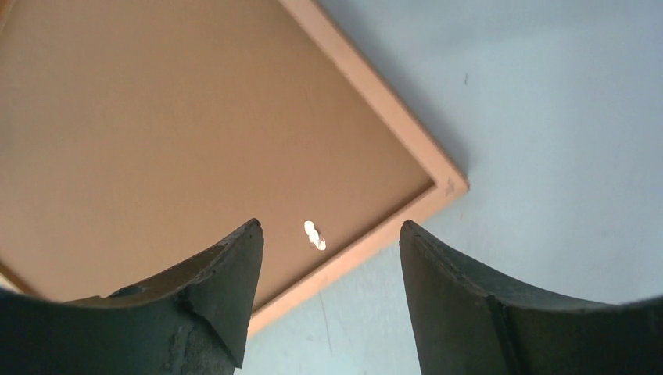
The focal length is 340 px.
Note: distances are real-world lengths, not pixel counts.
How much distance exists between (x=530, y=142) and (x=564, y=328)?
0.20 meters

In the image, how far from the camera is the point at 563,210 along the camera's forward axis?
0.23 m

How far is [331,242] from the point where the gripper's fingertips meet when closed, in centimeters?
12.7

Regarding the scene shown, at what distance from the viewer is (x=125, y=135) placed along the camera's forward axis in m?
0.27

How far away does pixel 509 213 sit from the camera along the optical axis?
0.776ft

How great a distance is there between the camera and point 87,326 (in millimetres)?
45

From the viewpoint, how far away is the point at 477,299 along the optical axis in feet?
0.23

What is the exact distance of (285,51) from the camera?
22.6 cm

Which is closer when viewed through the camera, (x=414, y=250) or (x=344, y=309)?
(x=414, y=250)

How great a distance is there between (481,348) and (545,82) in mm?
193

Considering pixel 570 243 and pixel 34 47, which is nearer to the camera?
pixel 570 243

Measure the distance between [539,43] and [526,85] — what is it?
0.02 meters

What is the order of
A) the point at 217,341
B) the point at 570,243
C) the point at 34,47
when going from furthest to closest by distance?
1. the point at 34,47
2. the point at 570,243
3. the point at 217,341

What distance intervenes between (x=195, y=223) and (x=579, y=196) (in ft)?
0.96

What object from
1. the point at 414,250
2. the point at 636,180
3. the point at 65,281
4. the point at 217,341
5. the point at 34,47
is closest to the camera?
the point at 217,341

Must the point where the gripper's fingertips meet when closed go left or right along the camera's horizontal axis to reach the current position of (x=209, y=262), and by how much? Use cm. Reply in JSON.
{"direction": "left", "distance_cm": 3.3}

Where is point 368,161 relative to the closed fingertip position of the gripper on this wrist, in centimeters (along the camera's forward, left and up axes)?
(9.5, -2.6, 3.6)

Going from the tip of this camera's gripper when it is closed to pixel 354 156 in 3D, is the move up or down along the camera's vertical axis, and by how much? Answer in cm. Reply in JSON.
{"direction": "up", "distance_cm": 3.9}

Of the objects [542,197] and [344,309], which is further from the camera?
[344,309]

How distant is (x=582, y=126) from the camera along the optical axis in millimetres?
208

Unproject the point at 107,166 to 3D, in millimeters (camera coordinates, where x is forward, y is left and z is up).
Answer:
(289, 196, 18)

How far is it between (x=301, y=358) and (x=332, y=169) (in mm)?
201

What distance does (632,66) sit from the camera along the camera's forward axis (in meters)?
0.19

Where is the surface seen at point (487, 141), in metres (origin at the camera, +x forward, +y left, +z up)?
(0.223, -0.102, 0.031)

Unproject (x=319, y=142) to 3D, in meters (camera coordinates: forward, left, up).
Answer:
(0.245, 0.011, 0.033)

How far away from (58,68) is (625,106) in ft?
1.31

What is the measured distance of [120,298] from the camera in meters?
0.07
